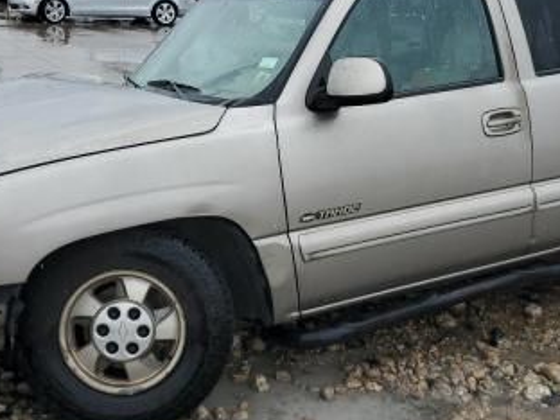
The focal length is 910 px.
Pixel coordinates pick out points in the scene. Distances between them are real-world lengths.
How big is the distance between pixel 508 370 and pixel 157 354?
1.65 metres

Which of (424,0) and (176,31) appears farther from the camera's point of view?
(176,31)

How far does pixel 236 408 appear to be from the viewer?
3782 mm

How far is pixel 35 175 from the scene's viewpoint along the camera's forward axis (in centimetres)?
317

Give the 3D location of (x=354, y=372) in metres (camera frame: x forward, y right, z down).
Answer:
(4.11, 0.34, 0.73)

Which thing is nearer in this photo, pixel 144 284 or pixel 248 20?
pixel 144 284

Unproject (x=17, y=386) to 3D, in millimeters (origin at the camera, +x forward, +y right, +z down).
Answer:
(3910, -1106, 745)

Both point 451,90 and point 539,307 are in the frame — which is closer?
point 451,90

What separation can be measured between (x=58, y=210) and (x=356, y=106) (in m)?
1.21

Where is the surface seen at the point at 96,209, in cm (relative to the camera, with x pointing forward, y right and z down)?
(319, -63, 0)

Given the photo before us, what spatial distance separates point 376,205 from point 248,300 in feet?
2.08

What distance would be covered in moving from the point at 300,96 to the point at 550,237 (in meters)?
1.48

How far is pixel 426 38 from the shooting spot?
3888 millimetres

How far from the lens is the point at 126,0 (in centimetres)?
2318

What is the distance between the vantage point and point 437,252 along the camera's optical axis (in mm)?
3852

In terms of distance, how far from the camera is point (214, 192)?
3.35m

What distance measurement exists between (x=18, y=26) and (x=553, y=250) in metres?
19.4

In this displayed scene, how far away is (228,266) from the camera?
3605 millimetres

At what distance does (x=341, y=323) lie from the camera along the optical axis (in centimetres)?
378

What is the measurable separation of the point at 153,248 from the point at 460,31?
5.48 ft

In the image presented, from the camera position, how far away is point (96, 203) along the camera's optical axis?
319cm
